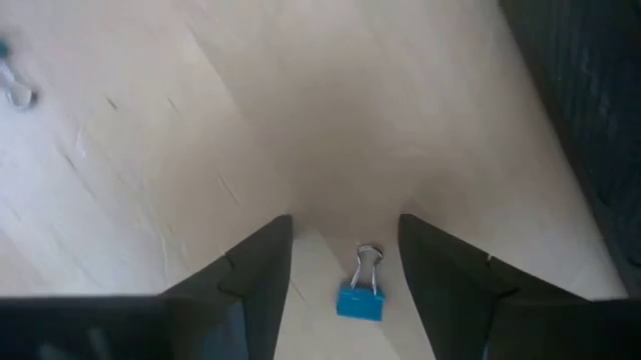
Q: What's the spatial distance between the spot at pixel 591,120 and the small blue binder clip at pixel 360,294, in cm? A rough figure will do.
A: roughly 9cm
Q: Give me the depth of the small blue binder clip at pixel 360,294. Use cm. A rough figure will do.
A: roughly 11cm
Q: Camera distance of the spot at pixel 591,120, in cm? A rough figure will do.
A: roughly 9cm
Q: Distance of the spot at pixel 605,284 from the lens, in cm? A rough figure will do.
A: roughly 11cm
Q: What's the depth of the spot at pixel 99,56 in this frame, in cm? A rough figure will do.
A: roughly 9cm
